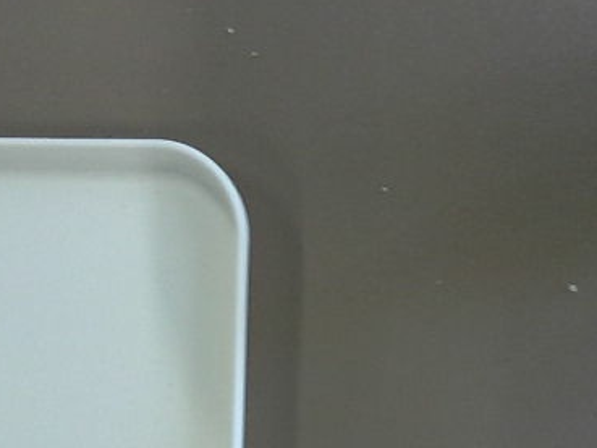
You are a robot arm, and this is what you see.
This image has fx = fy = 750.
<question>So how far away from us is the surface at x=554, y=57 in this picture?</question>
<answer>The camera is 25.0 centimeters from the surface at x=554, y=57.</answer>
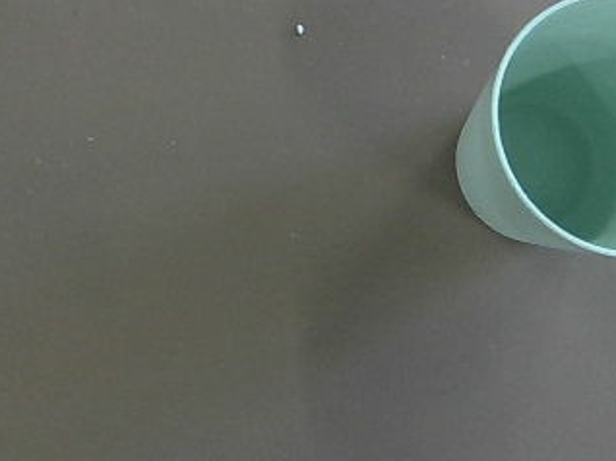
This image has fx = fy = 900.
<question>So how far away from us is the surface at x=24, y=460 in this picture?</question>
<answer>The camera is 30.5 centimeters from the surface at x=24, y=460.</answer>
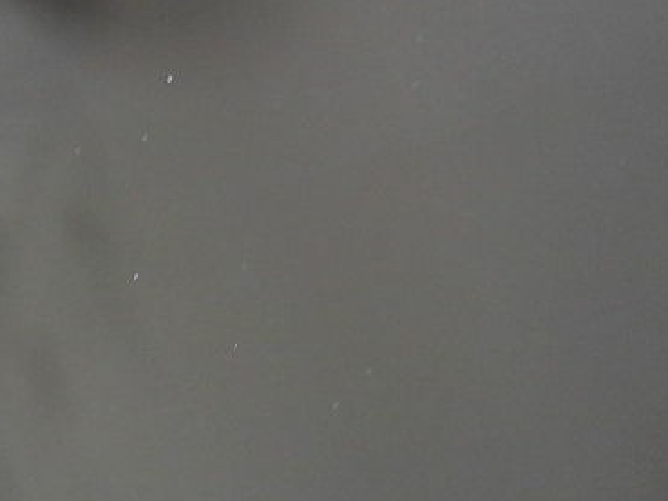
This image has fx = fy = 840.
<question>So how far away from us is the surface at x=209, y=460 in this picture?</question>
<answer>The camera is 44.7 centimeters from the surface at x=209, y=460.</answer>
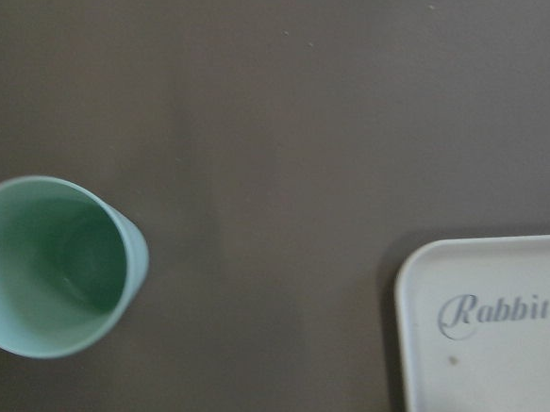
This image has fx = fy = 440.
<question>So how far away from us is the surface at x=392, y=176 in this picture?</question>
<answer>The camera is 28.5 centimeters from the surface at x=392, y=176.</answer>
